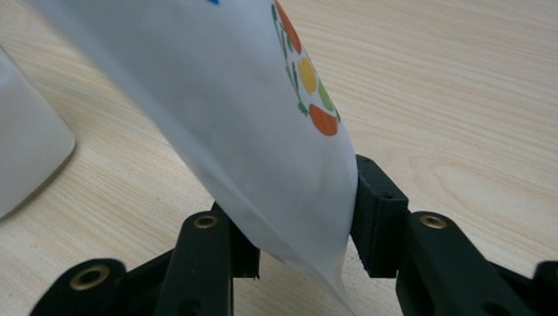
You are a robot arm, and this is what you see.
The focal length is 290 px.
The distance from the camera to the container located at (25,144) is 141 mm.
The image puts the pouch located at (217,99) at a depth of 53 mm.
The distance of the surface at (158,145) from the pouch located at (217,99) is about 136 mm.
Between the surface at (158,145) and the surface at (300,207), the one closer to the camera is the surface at (300,207).
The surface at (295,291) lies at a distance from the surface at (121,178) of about 112 mm.
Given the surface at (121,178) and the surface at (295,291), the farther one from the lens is the surface at (121,178).
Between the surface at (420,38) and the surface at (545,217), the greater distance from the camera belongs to the surface at (420,38).
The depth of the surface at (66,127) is 166 mm.
